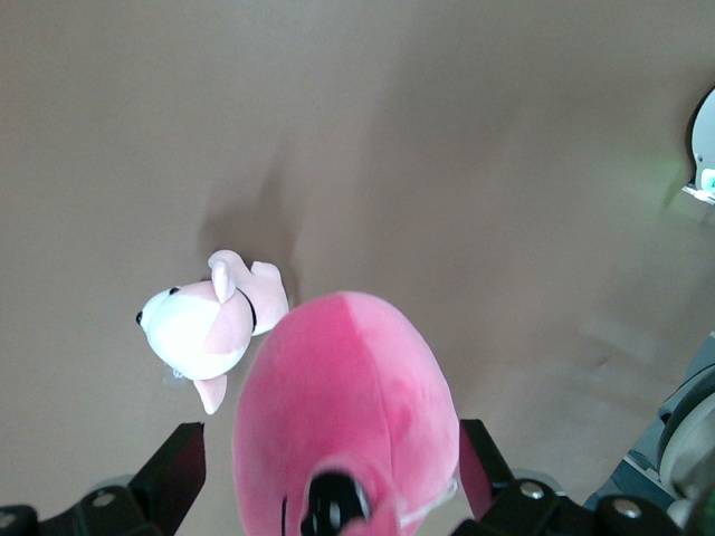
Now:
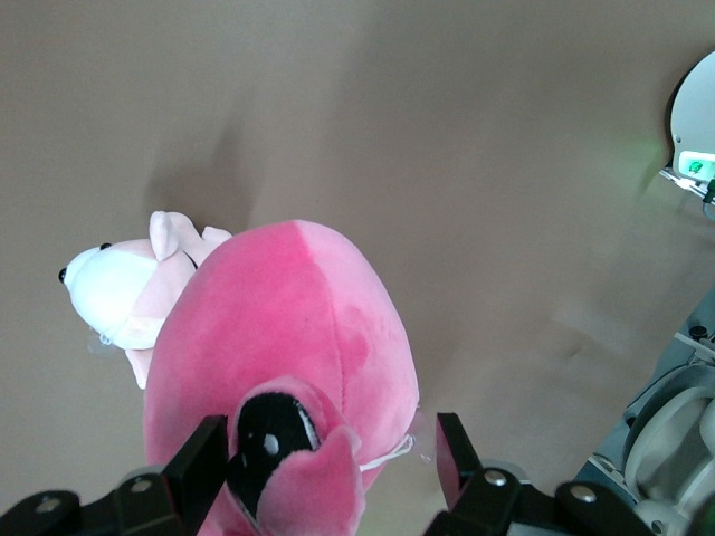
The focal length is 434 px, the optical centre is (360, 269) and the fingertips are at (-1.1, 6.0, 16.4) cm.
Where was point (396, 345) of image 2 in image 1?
[436, 407]
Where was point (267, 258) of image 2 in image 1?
[324, 338]
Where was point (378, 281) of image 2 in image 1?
[419, 342]
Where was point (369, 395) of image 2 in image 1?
[414, 457]
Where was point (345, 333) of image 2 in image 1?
[392, 407]
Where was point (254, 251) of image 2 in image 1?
[312, 331]
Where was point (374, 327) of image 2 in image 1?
[417, 396]
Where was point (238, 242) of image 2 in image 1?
[298, 319]
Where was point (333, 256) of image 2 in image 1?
[378, 331]
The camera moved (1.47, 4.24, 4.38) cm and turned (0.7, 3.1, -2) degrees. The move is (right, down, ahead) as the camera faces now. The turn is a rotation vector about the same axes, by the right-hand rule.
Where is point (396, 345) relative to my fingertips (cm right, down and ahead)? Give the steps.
Same point in image 1: (436, 407)
Lens distortion: small
Corrected for the turn = (436, 407) rotated by (-0.7, -3.1, 2) degrees = (407, 414)
Shift in y = 414 - 345 = 69 px
Pixels from centre = 414 - 269 = 145 px
Depth = (focal length * move down - pixels from centre * move ahead) / shift = (434 * 4.24 - 145 * 4.38) / 69 = (1840.16 - 635.1) / 69 = 1205.06 / 69 = 17.5 cm
Right of the camera = (x - centre x) * depth / focal length = (396 - 360) * 17.5 / 434 = 1.5 cm
Down from the camera = (y - centre y) * depth / focal length = (345 - 269) * 17.5 / 434 = 3.1 cm
From the fingertips = (right, down, depth) - fingertips = (1.5, 3.1, 17.5) - (-1.1, 6.0, 16.4) = (2.6, -2.9, 1.1) cm
Between the fingers? no
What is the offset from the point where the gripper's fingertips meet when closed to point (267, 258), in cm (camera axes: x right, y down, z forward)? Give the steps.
Same point in image 1: (324, 338)
Lens distortion: small
Corrected for the turn = (324, 338) rotated by (-0.7, -3.1, 2) degrees = (298, 342)
Shift in y = 342 - 258 = 84 px
Pixels from centre = 342 - 269 = 73 px
Depth = (focal length * move down - pixels from centre * move ahead) / shift = (434 * 4.24 - 73 * 4.38) / 84 = (1840.16 - 319.74) / 84 = 1520.42 / 84 = 18.1 cm
Right of the camera = (x - centre x) * depth / focal length = (267 - 360) * 18.1 / 434 = -3.9 cm
Down from the camera = (y - centre y) * depth / focal length = (258 - 269) * 18.1 / 434 = -0.5 cm
From the fingertips = (right, down, depth) - fingertips = (-3.9, -0.5, 18.1) - (-1.1, 6.0, 16.4) = (-2.8, -6.5, 1.7) cm
Between the fingers? no
